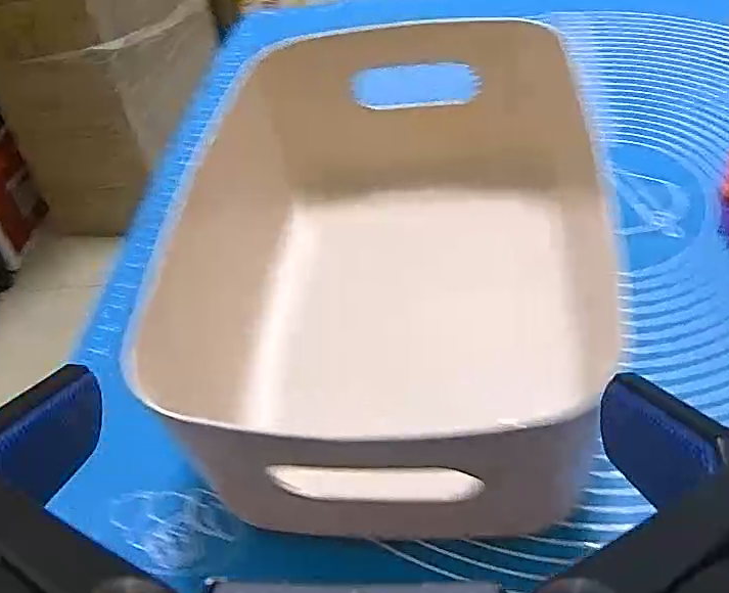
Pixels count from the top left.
Determine whether the point at (167, 355) or the point at (391, 175) is closer to the camera.
(A) the point at (391, 175)
(B) the point at (167, 355)
B
Along the viewing direction, how far away is the point at (410, 469)?
(A) 15.5 cm
(B) 27.7 cm
B
Camera-to-point at (488, 4) range?
(A) 106.5 cm
(B) 71.5 cm
B
Find the depth of the point at (106, 179).
(A) 120.7 cm
(B) 471.5 cm
(C) 190.1 cm
(D) 299.4 cm
A
